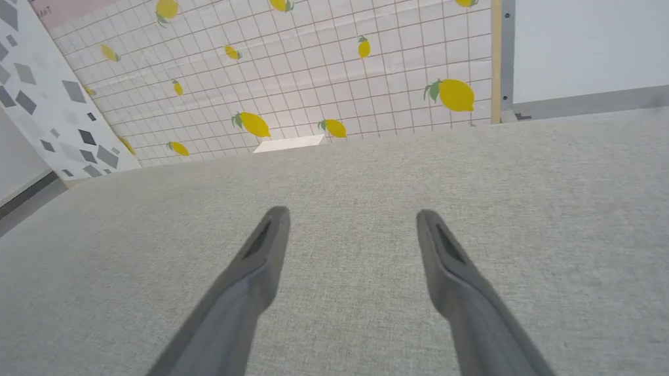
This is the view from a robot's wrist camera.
Give the depth of point (521,231) relative to the camera. [mm] Answer: about 202mm
How far from the camera would you say the freestanding partition near (328,65) is, in mm? Answer: about 835mm
Of point (641,366) and the terrazzo-print panel near (20,65), which lies nearer to the camera? Answer: point (641,366)
Measure the freestanding partition near (328,65) to the terrazzo-print panel near (20,65), straight line. [mm] Answer: about 1118mm
how far point (525,37) from point (253,116)
[mm] Answer: about 790mm
What's the depth of point (270,36) in this frame, in mm? Answer: about 831mm
